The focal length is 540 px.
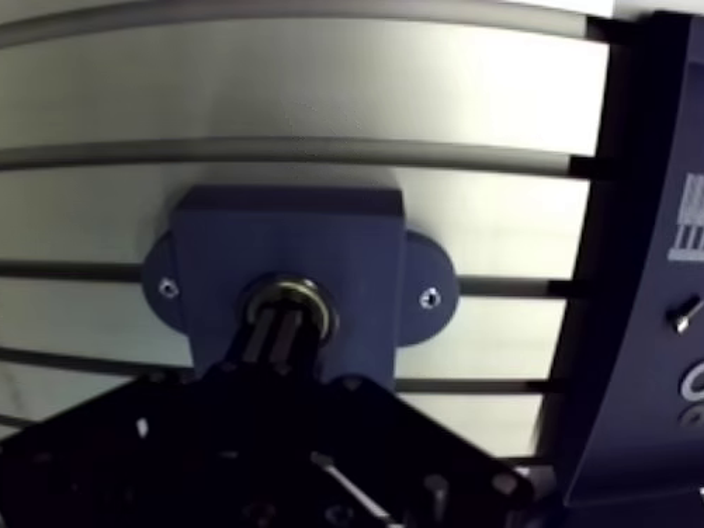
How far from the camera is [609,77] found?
0.162 metres

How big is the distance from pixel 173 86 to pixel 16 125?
0.233 ft

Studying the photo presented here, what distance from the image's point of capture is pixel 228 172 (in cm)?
18.4

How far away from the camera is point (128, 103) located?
0.172 m

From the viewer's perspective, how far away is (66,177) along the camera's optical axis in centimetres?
18.6

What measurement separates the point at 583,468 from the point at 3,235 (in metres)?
0.288

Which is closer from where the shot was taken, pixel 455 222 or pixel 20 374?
pixel 455 222

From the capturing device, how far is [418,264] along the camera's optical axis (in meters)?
0.188

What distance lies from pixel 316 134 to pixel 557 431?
0.573 feet

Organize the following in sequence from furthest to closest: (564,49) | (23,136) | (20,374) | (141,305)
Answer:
(20,374), (141,305), (23,136), (564,49)

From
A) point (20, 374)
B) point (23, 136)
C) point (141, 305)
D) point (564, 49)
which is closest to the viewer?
point (564, 49)

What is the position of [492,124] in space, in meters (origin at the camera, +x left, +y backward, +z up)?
(-0.046, -0.171, 0.047)

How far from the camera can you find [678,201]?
0.172m

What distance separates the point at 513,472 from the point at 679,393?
6.77 inches

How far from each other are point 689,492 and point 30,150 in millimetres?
355

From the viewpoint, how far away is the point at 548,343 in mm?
211

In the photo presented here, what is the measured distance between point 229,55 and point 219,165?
3.9 cm

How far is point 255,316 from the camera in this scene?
17.5 cm

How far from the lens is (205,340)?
0.609 feet

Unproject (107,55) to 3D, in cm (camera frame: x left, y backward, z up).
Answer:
(8.6, -16.4, 7.3)

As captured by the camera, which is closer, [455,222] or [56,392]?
[455,222]

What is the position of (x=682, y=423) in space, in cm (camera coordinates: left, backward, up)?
(-16.2, -22.1, -7.8)
